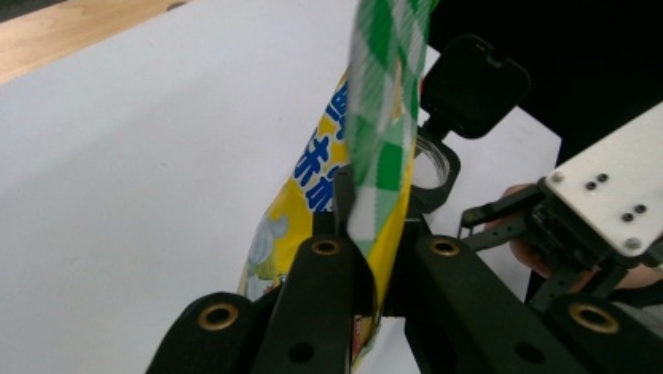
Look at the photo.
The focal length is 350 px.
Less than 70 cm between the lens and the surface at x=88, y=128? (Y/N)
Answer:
Y
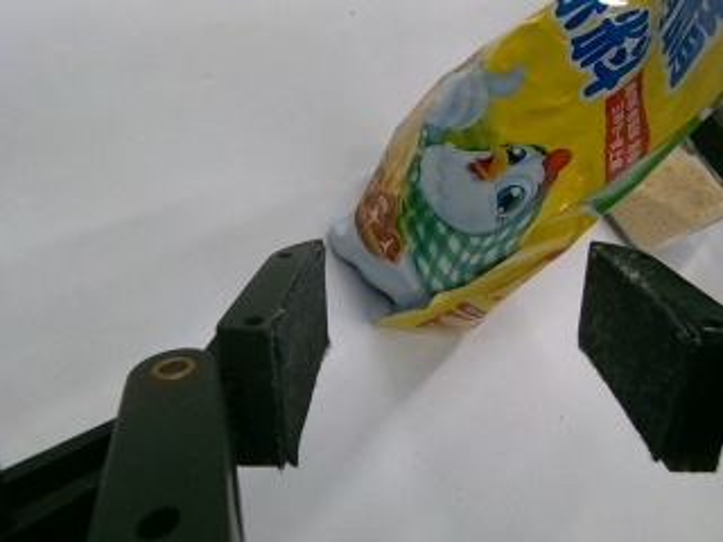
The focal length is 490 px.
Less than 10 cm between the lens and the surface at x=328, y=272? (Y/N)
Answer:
N
